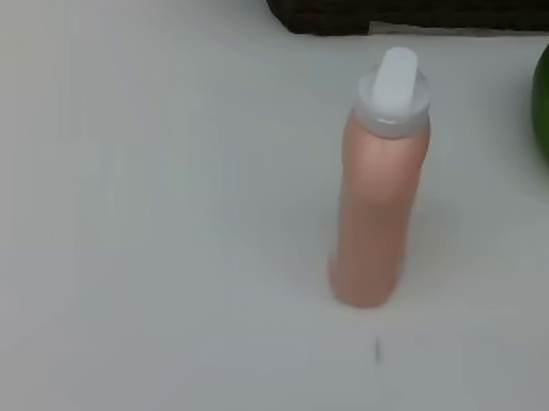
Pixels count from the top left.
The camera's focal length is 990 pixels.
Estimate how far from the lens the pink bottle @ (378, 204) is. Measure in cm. 37.3 centimeters
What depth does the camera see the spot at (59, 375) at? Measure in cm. 40.8 centimeters
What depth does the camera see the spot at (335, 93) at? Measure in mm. 509 millimeters
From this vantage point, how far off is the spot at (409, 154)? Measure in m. 0.359 meters
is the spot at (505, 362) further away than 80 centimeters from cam no
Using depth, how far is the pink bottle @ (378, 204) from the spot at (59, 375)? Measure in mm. 149 millimeters
